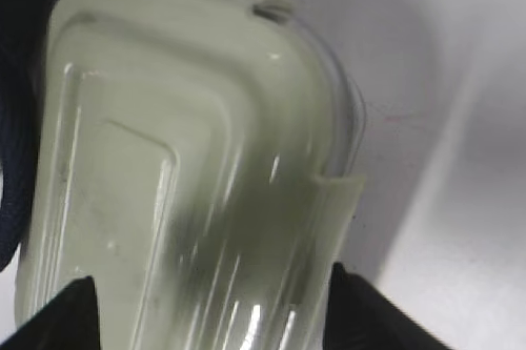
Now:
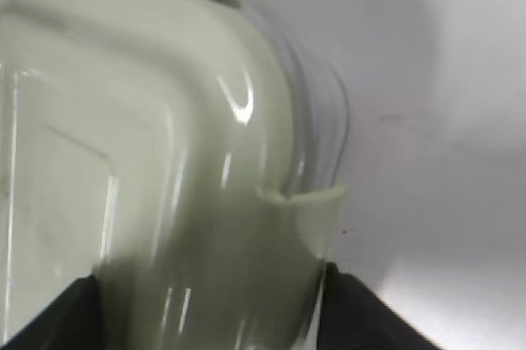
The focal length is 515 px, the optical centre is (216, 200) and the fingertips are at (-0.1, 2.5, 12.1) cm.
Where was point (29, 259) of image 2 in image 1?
[85, 236]
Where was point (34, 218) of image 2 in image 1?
[90, 200]
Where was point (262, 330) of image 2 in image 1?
[297, 291]
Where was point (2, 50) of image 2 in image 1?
[71, 55]
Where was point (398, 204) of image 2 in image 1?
[403, 192]
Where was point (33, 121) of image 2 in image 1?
[96, 115]
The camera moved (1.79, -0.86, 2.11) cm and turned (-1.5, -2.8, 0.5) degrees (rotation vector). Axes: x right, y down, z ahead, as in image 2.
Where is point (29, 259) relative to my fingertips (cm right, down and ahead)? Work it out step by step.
Match in image 1: (85, 236)
Lens distortion: small
Without the rotation = (85, 236) rotated by (1.5, 2.8, -0.5) degrees = (112, 223)
Disparity in x = 112 - 29 = 83 px
Pixels from centre = 112 - 216 = -104 px
Depth = (focal length * move right - pixels from centre * move ahead) / disparity = (515 * 1.79 - (-104) * 2.11) / 83 = (921.85 - (-219.44)) / 83 = 1141.29 / 83 = 13.8 cm
Right of the camera = (x - centre x) * depth / focal length = (29 - 216) * 13.8 / 515 = -5.0 cm
Down from the camera = (y - centre y) * depth / focal length = (259 - 200) * 13.8 / 515 = 1.6 cm
From the fingertips = (right, down, depth) - fingertips = (-5.0, 1.6, 13.8) - (-0.1, 2.5, 12.1) = (-4.9, -0.9, 1.7) cm
If I closed now, would that point be between the fingertips? no
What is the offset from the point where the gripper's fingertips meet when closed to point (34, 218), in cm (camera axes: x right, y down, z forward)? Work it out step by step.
Match in image 1: (90, 200)
Lens distortion: small
Without the rotation = (90, 200) rotated by (1.5, 2.8, -0.5) degrees = (116, 188)
Disparity in x = 116 - 34 = 82 px
Pixels from centre = 116 - 216 = -100 px
Depth = (focal length * move right - pixels from centre * move ahead) / disparity = (515 * 1.79 - (-100) * 2.11) / 82 = (921.85 - (-211)) / 82 = 1132.85 / 82 = 13.8 cm
Right of the camera = (x - centre x) * depth / focal length = (34 - 216) * 13.8 / 515 = -4.9 cm
Down from the camera = (y - centre y) * depth / focal length = (218 - 200) * 13.8 / 515 = 0.5 cm
From the fingertips = (right, down, depth) - fingertips = (-4.9, 0.5, 13.8) - (-0.1, 2.5, 12.1) = (-4.8, -2.0, 1.7) cm
If I closed now, would that point be between the fingertips? no
